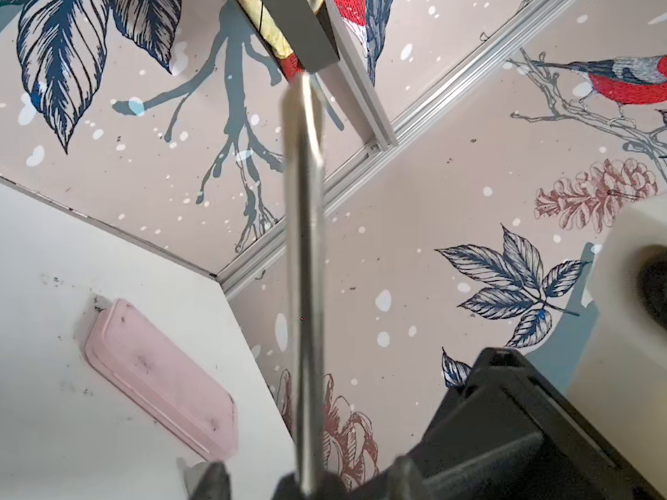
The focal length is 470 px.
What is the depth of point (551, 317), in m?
0.710
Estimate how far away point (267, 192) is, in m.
0.872
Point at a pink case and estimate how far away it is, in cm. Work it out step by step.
Position in the image: (135, 356)
Opposite edges: (97, 321), (236, 448)
Size in pixels = √((236 - 97)² + (448 - 321)²) = 188 px
Actual size ≈ 20.3 cm
Distance = focal length · actual size / size in pixels = 470 · 20.3 / 188 = 50.8 cm
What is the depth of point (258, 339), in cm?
90.4
